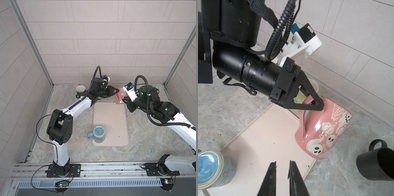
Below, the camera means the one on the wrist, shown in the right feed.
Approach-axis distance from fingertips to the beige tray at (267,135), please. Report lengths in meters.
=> 0.275 m
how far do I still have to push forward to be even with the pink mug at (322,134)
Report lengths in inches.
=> 4.4 in
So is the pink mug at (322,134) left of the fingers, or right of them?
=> Right
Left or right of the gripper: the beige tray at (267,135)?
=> Left
